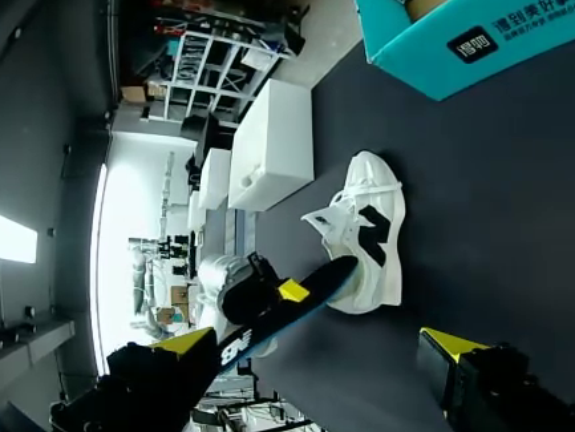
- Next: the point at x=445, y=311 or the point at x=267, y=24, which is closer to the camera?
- the point at x=445, y=311
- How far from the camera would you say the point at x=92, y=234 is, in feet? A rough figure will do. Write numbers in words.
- thirteen feet
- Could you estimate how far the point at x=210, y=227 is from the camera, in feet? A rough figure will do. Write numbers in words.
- seven feet
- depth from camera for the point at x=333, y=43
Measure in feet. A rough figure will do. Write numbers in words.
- seven feet
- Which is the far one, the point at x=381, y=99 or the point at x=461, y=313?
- the point at x=381, y=99
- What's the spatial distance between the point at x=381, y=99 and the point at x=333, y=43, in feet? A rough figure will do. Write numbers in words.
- seven feet
